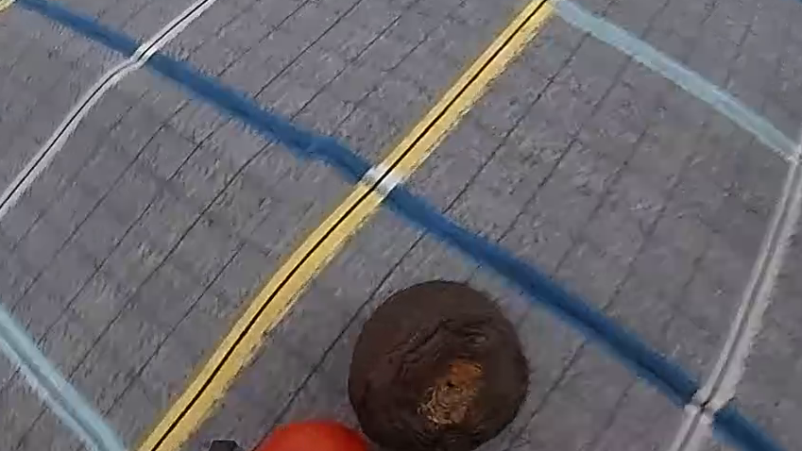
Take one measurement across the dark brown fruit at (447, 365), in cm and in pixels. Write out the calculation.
Real span ≈ 4.0 cm
Opposite edges: (349, 399), (522, 341)
Span in pixels = √((522 - 349)² + (399 - 341)²) = 182 px
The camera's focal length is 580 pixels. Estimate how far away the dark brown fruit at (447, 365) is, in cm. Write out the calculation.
Depth = focal length × real span / span in pixels = 580 × 4.0 / 182 = 12.7 cm
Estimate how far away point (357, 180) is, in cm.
16.3
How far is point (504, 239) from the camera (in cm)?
15.3
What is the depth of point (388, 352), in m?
0.119
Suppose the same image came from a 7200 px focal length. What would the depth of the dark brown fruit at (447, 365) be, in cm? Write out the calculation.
Depth = focal length × real span / span in pixels = 7200 × 4.0 / 182 = 158.2 cm
